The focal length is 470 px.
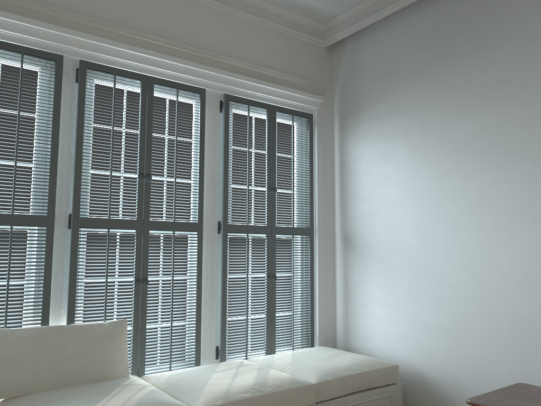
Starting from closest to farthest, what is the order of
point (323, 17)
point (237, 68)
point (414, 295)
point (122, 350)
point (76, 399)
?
1. point (76, 399)
2. point (122, 350)
3. point (414, 295)
4. point (237, 68)
5. point (323, 17)

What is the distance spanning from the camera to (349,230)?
3855 mm

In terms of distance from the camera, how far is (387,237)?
3530 millimetres

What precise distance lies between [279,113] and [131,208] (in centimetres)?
150

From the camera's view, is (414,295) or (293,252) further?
(293,252)

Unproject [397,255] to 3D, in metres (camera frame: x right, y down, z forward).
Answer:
(0.93, 0.39, 3.44)

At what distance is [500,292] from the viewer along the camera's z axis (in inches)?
111

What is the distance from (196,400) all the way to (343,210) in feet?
6.77

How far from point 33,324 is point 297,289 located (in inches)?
77.4

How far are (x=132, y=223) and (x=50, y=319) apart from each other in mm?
713

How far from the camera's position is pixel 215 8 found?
3488 mm

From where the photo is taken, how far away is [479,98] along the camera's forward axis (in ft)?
9.85

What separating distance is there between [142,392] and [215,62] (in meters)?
2.28

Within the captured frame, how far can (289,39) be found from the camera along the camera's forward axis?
12.8 ft

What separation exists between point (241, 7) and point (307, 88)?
840 millimetres

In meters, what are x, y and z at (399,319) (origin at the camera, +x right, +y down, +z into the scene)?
(0.93, 0.84, 3.40)

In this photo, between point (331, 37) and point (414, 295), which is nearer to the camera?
point (414, 295)

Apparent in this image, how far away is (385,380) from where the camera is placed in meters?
3.11

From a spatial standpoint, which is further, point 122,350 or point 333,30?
point 333,30

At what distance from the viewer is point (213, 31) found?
3.47 metres

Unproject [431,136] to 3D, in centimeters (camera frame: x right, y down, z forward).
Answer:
(113, -46, 328)

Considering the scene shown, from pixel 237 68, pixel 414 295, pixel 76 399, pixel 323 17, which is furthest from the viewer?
pixel 323 17

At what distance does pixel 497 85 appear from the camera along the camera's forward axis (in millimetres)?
2911
